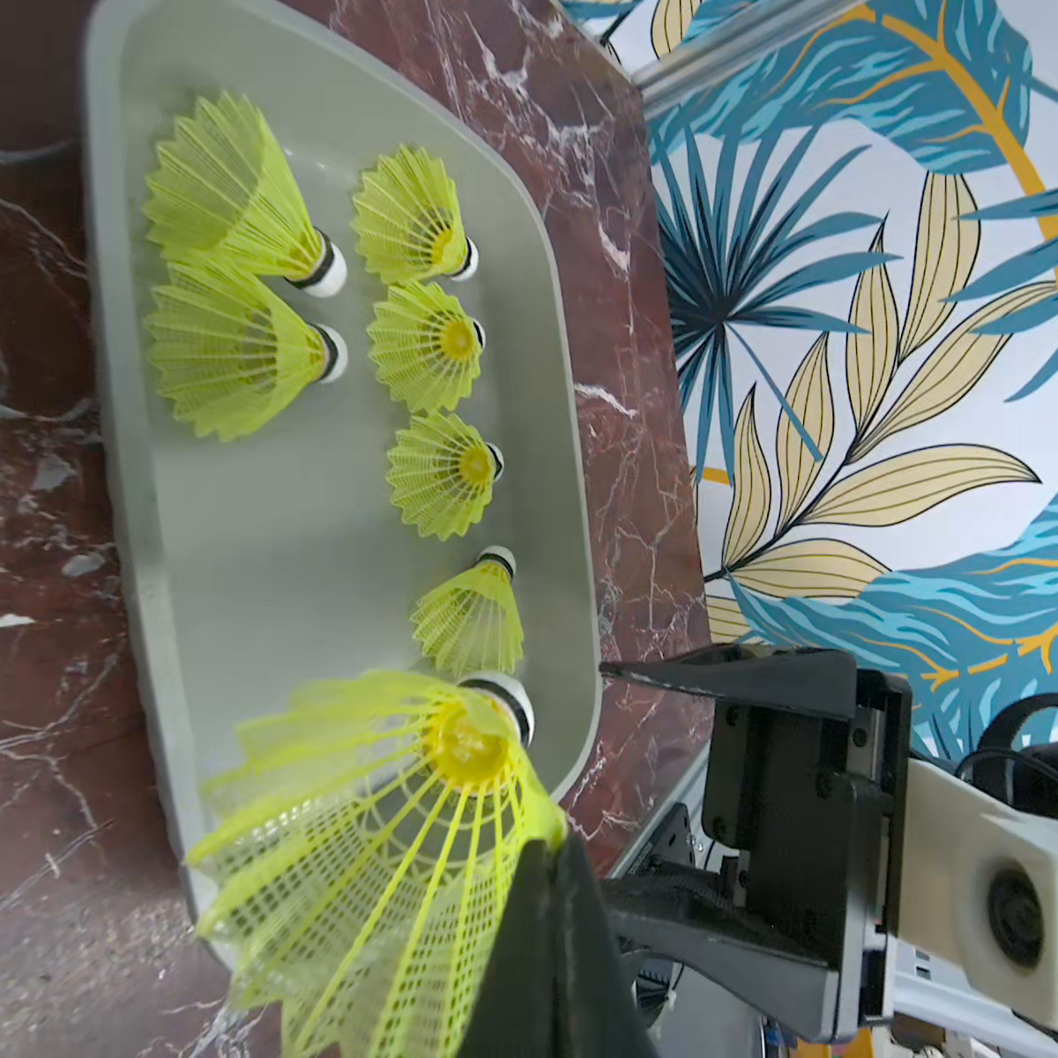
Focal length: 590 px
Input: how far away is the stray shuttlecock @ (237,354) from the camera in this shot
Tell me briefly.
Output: About 9.5 inches from the camera.
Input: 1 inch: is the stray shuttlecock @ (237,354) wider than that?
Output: yes
